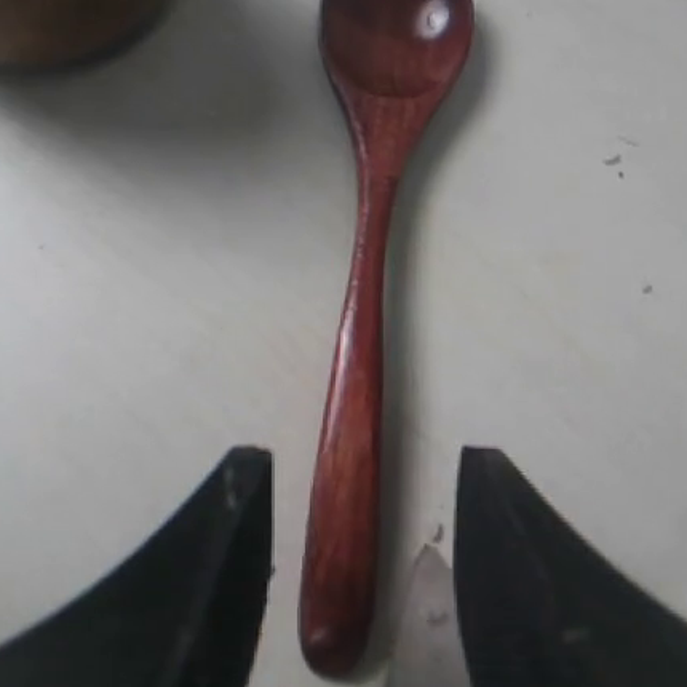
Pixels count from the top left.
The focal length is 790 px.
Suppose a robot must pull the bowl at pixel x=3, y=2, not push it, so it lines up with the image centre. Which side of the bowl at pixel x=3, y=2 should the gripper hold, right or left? Right
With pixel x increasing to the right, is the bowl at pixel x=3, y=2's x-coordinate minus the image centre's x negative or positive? Negative
